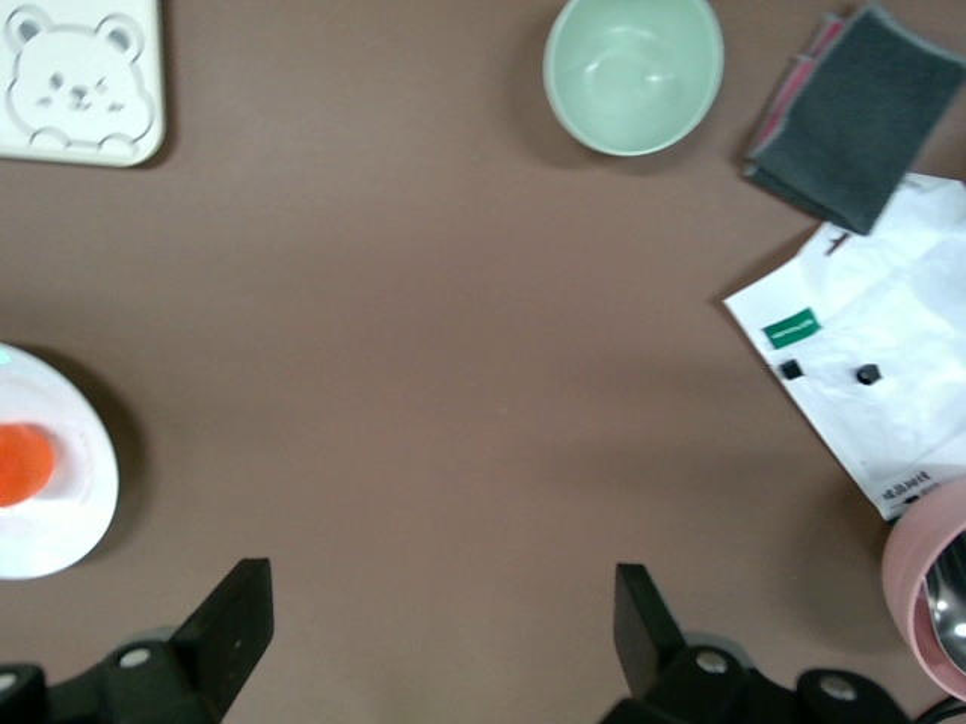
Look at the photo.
> How much do I need to move up or down, in my own frame, to center the gripper on the green bowl @ (631, 67)? Tell me briefly.
Offset is 25.3 centimeters up.
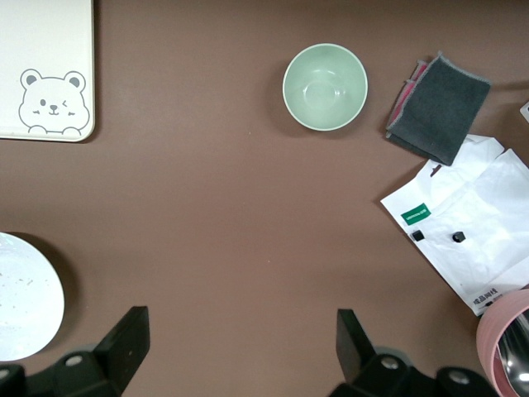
> How much do I need to move up or down, in my own frame, to center the gripper on the green bowl @ (326, 78)? Tell me briefly.
Offset is 20.6 centimeters up.
